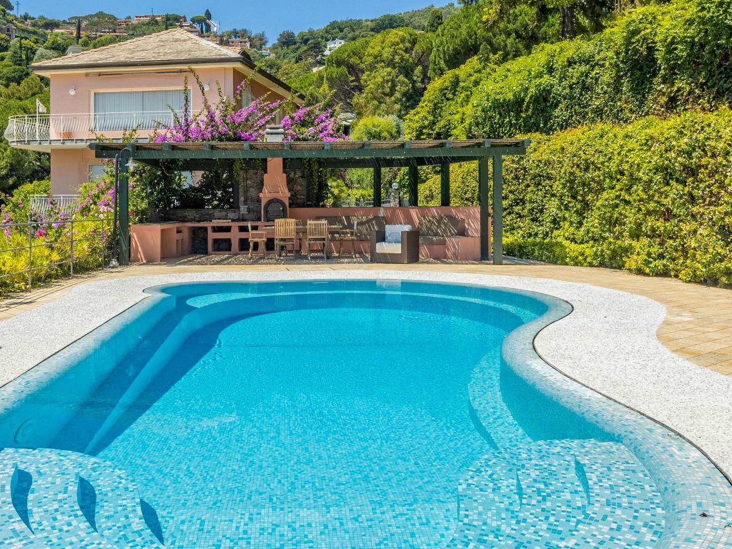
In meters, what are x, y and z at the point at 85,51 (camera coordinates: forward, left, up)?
(22.86, 10.59, 8.43)

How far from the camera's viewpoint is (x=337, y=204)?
75.7 ft

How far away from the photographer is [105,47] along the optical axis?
73.5ft

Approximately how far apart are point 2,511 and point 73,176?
851 inches

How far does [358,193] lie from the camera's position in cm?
2503

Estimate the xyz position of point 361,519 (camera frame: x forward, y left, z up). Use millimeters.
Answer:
(3302, 28, -1199)

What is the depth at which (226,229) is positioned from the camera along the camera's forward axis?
49.4 ft

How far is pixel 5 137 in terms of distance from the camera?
2198 cm

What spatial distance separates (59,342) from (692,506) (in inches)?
204

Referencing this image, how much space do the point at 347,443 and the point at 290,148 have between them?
863cm

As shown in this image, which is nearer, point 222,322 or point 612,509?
point 612,509

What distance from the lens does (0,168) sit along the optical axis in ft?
85.9

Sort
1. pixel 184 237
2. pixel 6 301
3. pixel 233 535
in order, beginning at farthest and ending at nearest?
1. pixel 184 237
2. pixel 6 301
3. pixel 233 535

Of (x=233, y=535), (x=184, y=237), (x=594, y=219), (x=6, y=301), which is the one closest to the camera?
(x=233, y=535)

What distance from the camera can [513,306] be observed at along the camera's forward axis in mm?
8837

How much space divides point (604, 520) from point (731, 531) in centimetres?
56

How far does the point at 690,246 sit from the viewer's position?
9.64 meters

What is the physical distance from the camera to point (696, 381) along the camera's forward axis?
4.76 meters

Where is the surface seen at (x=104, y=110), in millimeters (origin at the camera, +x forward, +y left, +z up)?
(21332, 9128, 5744)

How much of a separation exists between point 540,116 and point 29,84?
44311mm

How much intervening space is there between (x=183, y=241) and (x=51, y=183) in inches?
439

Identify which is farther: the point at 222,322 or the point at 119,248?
the point at 119,248

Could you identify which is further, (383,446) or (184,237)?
(184,237)
